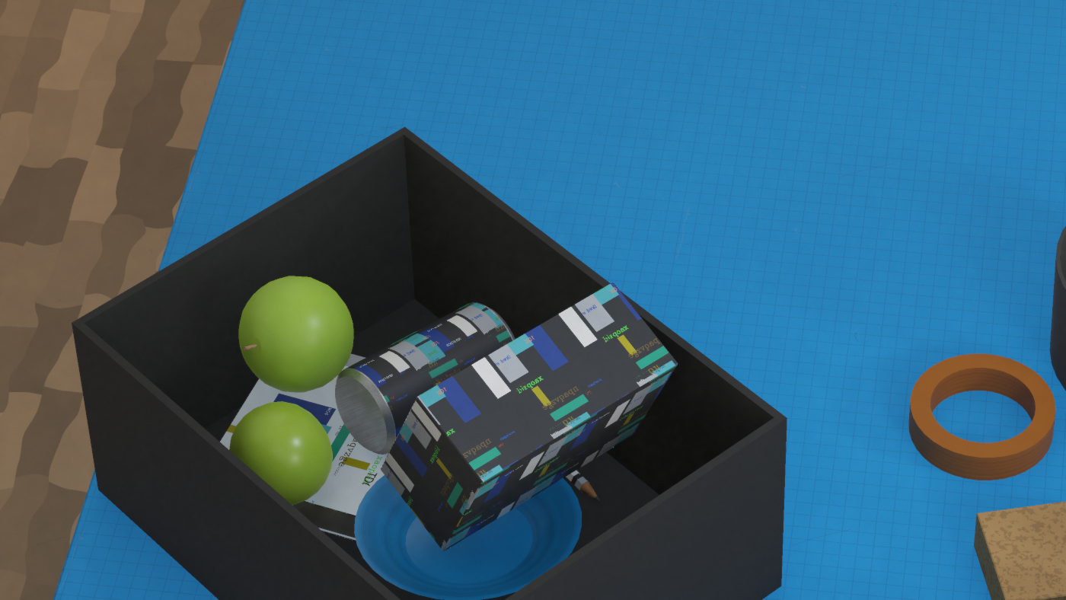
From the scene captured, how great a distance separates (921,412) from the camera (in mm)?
2646

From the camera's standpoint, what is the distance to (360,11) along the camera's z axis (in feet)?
9.925

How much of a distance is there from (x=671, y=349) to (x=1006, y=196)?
0.449 metres

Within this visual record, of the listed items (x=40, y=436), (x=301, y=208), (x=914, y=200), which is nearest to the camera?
(x=301, y=208)

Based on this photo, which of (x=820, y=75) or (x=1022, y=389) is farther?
(x=820, y=75)

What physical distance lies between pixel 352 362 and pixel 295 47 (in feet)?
1.480

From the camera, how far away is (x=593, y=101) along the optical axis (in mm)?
2936

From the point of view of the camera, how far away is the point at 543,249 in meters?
2.579

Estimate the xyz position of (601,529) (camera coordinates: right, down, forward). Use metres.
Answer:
(0.049, 0.163, 2.601)

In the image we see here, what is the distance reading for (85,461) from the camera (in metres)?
3.632

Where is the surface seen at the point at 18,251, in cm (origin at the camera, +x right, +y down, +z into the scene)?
(-54.2, -5.1, 385.2)

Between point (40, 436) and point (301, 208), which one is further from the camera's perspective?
point (40, 436)

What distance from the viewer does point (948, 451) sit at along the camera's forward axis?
8.597 feet

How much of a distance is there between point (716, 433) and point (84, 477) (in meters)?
1.243

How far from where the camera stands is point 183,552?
2575mm

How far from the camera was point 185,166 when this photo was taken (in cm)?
394.2

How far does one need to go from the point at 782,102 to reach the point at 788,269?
0.636 ft
